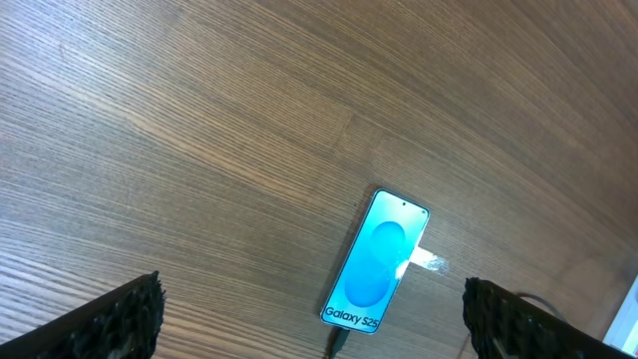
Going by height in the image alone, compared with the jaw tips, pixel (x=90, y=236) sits higher.
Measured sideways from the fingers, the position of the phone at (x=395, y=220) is 0.077 m to the right.
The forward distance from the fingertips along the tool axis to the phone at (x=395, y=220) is 0.207 m.
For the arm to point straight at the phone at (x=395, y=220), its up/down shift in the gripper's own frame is 0.110 m down.
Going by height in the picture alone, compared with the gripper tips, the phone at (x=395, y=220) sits higher.
